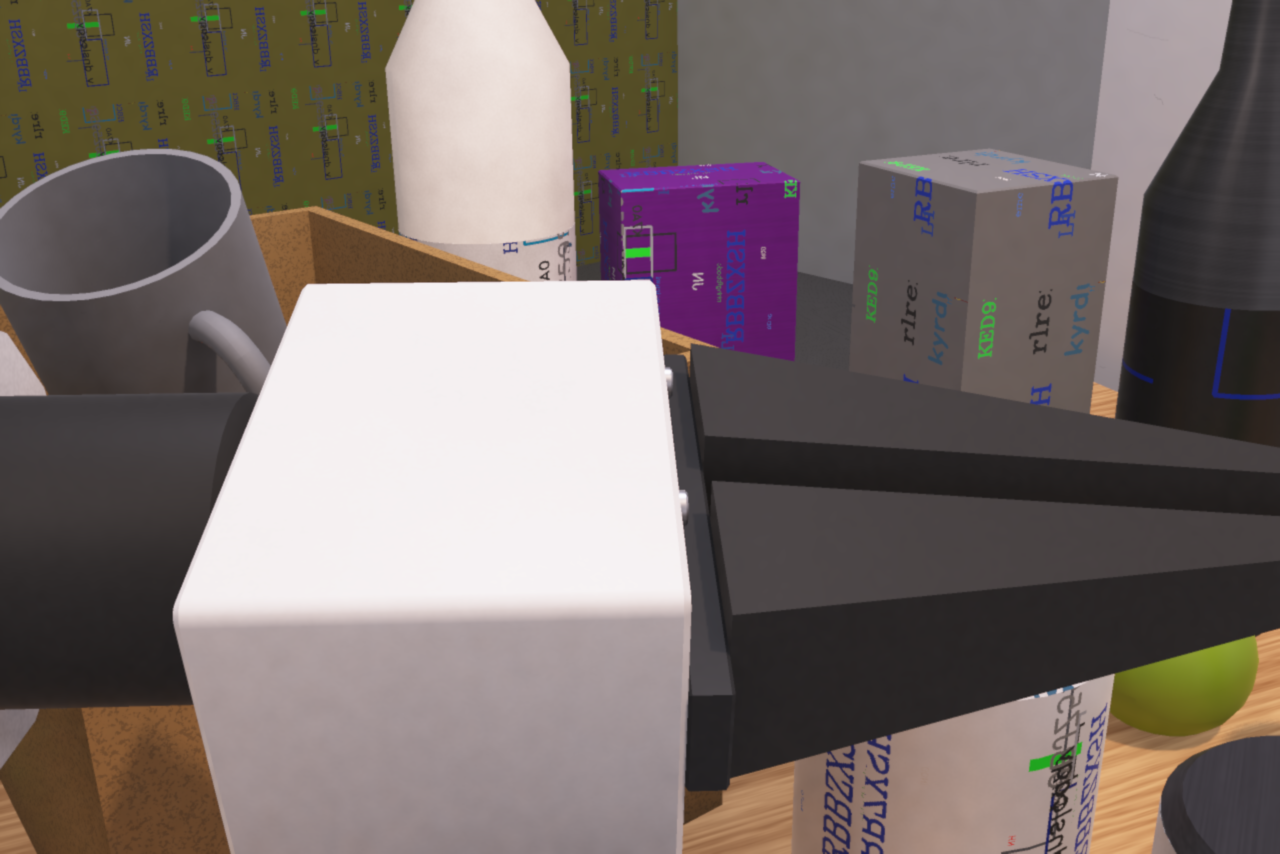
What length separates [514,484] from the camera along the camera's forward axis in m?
0.170

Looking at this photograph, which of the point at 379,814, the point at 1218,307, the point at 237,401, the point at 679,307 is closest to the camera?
the point at 379,814

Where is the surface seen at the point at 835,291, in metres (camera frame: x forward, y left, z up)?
(3.791, -0.581, 0.403)

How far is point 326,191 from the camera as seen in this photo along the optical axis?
3.451 meters

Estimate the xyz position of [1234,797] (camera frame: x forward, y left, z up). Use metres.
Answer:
(0.283, -0.132, -0.082)

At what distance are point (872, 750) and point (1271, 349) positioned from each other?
281 millimetres

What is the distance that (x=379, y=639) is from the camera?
15.1cm

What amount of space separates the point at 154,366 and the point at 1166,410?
391 millimetres

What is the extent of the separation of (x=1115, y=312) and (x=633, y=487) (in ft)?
2.632

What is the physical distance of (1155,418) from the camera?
533 mm

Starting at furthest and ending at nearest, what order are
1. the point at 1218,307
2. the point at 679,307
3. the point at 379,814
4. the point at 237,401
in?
1. the point at 679,307
2. the point at 1218,307
3. the point at 237,401
4. the point at 379,814

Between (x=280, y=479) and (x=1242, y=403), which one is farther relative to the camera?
(x=1242, y=403)

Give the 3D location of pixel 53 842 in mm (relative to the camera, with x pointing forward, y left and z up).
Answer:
(394, 181, -129)

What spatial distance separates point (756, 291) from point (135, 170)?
34.0 centimetres

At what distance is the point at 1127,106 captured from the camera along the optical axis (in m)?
0.854

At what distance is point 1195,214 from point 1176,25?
1.221 ft

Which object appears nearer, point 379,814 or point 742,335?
point 379,814

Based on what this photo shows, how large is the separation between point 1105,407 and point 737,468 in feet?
2.258

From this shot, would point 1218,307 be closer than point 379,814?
No

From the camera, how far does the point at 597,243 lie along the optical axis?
4.151 meters

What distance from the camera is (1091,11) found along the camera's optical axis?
3.095 metres

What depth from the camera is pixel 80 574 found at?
6.81 inches

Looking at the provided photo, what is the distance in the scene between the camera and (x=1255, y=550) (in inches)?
7.34
